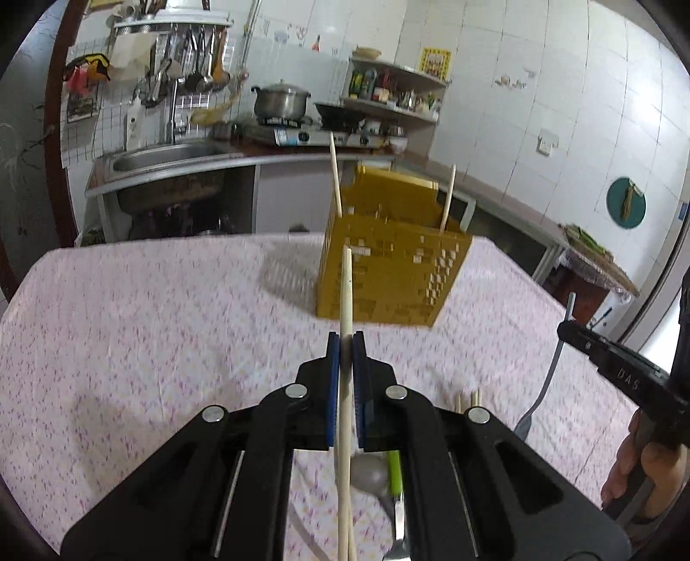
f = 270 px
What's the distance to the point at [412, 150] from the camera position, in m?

Approx. 1.935 meters.

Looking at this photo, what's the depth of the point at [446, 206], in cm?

Approx. 31.0 centimeters.

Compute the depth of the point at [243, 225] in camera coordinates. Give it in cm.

Approx. 107.8 centimeters.

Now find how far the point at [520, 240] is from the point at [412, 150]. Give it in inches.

Approx. 46.3 inches.

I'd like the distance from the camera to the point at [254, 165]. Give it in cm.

Approx. 88.3 centimeters.

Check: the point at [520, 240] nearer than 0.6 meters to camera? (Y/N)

N.

